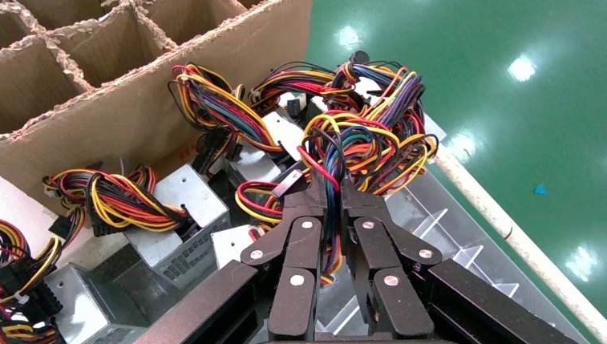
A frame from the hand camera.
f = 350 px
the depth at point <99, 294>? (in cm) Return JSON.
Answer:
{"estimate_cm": 30.2}
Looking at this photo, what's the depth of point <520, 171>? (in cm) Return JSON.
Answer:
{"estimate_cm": 170.5}
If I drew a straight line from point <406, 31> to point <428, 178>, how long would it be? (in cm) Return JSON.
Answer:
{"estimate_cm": 158.4}
